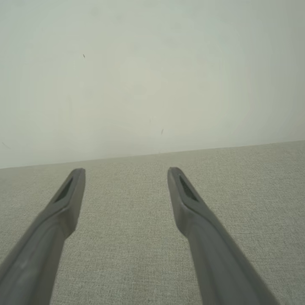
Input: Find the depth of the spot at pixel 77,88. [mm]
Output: 563 mm.
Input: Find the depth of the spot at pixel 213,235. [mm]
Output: 71 mm.
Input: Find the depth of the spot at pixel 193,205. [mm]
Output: 84 mm.
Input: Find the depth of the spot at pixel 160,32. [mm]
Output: 489 mm.
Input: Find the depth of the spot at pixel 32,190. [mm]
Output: 373 mm.
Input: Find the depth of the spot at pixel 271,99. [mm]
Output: 523 mm.
